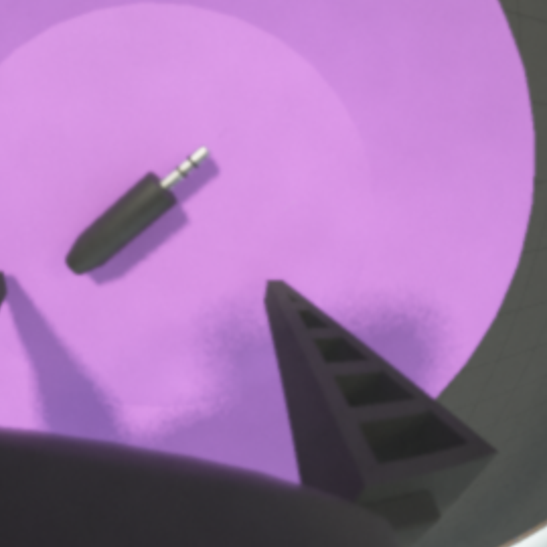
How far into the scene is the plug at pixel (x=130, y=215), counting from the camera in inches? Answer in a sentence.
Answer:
Along the camera's viewing axis, the plug at pixel (x=130, y=215) is 3.4 inches out.
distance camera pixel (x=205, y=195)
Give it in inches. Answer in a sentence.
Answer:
Pixel (x=205, y=195) lies at roughly 3.9 inches from the camera.
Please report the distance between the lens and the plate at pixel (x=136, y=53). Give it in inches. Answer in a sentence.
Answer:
The plate at pixel (x=136, y=53) appears at a camera distance of 3.1 inches.
